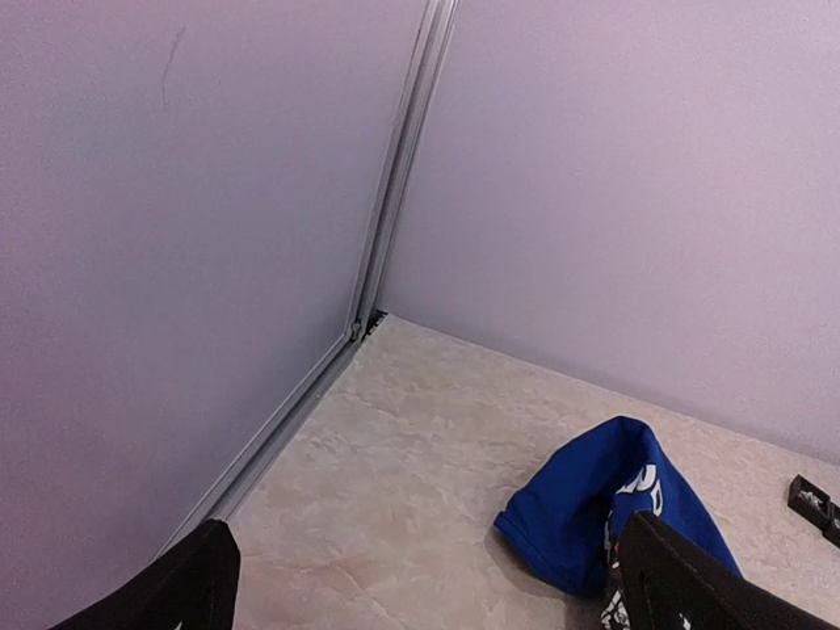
What is the projected distance from the fingertips to the garment at 565,521 along the approach direction?
Roughly 15.6 cm ahead of the tips.
How far to the side of the end effector does the garment at 565,521 lie?
10.9 cm to the right, roughly.
